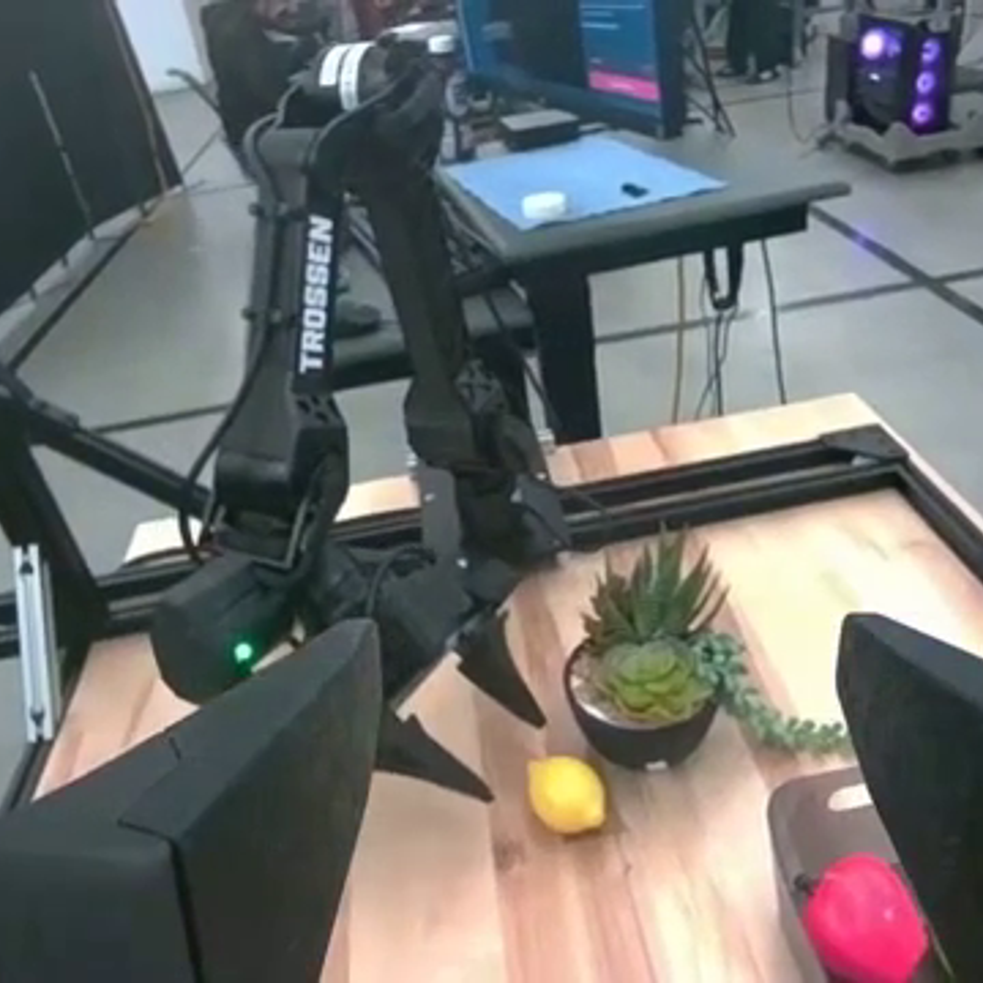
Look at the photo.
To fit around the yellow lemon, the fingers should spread 44 mm.
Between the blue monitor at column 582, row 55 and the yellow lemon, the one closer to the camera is the yellow lemon.
